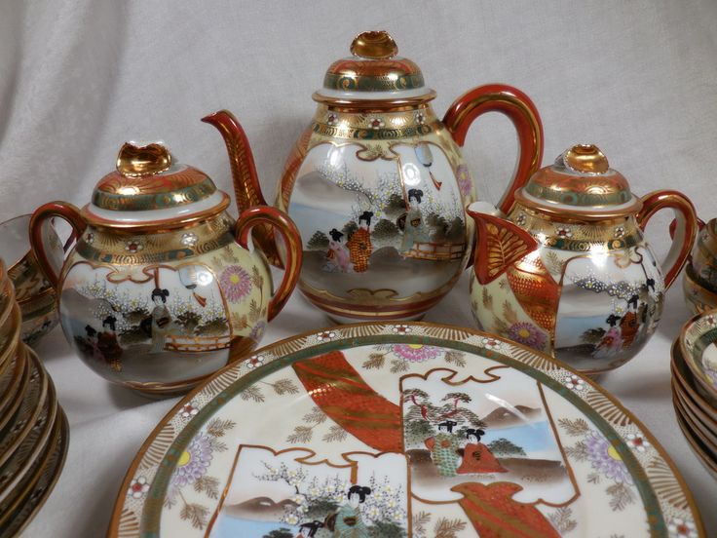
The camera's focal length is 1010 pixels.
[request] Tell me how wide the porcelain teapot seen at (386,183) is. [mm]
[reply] 179 mm.
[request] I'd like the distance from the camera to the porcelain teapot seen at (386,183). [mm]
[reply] 575 mm.
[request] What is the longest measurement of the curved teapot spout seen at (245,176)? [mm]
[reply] 101 mm.
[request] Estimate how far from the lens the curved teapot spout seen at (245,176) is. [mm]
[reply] 618 mm.
